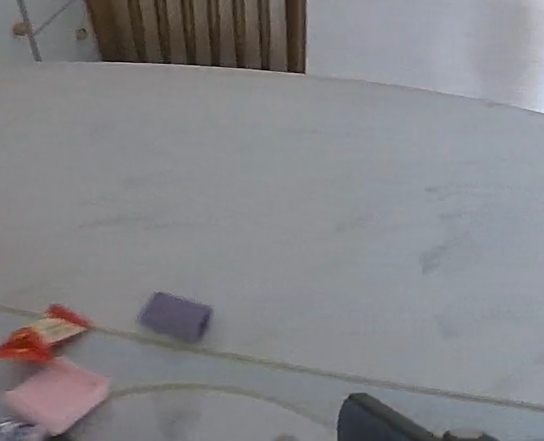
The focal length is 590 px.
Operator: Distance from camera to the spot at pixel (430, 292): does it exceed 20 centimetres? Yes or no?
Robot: yes
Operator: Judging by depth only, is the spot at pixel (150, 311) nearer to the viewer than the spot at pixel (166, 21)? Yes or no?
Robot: yes
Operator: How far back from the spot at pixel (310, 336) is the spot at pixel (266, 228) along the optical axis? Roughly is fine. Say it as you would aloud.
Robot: six centimetres
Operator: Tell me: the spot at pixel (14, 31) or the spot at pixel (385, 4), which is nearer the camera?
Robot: the spot at pixel (14, 31)
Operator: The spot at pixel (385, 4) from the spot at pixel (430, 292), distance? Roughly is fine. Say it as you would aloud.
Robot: ninety centimetres
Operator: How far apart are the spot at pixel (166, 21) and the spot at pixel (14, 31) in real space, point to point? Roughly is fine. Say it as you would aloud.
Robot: thirty-five centimetres
